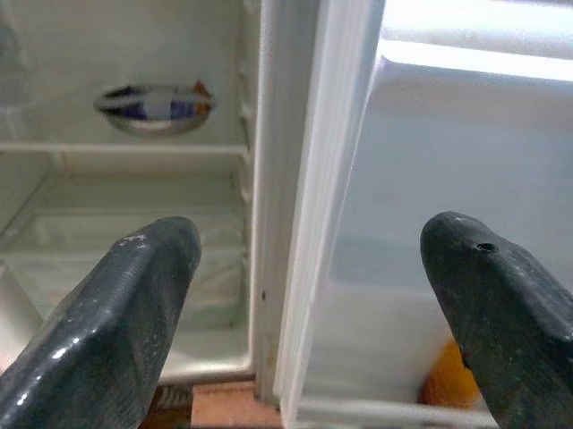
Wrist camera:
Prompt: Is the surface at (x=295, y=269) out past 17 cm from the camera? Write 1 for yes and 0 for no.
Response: 1

